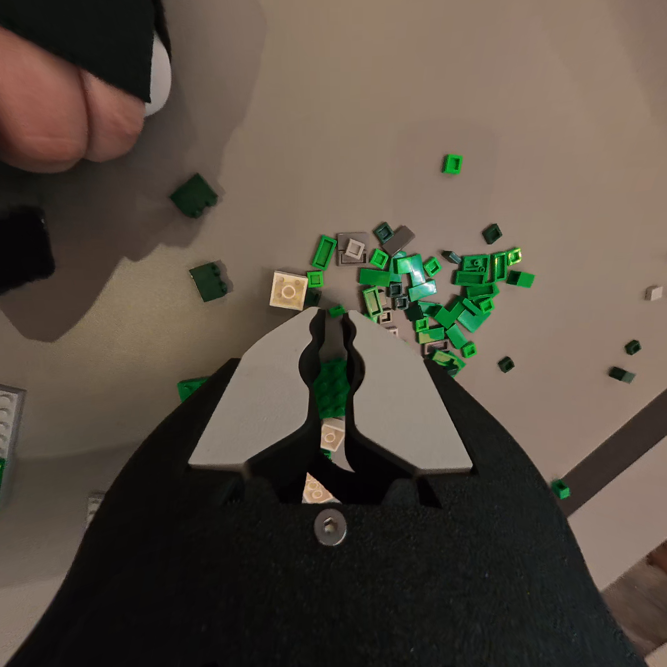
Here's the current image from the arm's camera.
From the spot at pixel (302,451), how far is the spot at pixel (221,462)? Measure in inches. 0.7 in
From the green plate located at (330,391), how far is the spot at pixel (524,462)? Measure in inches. 4.0 in
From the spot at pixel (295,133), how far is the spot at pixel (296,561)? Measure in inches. 5.9 in
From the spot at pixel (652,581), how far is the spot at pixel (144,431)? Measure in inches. 119.5 in
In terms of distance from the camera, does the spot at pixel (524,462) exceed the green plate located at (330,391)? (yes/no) No
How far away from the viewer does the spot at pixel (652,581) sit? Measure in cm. 175.2 cm
